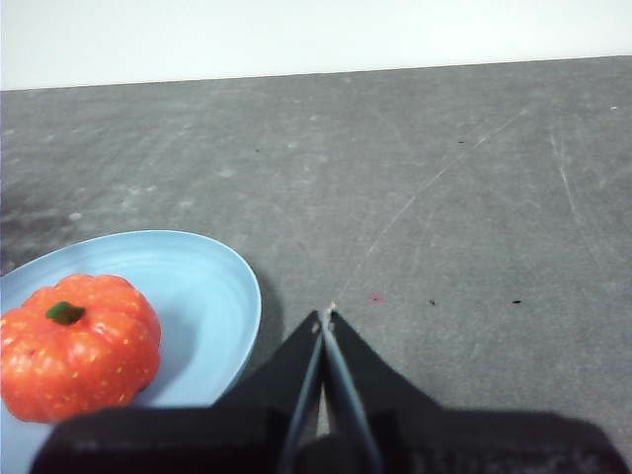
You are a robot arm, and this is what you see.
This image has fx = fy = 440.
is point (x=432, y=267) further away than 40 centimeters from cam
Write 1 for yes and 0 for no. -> 0
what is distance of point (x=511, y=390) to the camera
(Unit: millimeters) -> 237 millimeters
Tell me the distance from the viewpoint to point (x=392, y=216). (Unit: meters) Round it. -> 0.38 meters
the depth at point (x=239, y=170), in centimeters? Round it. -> 47 centimeters
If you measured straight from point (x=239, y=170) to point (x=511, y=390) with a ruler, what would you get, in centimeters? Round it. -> 33 centimeters
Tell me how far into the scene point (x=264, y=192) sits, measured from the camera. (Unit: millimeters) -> 428 millimeters
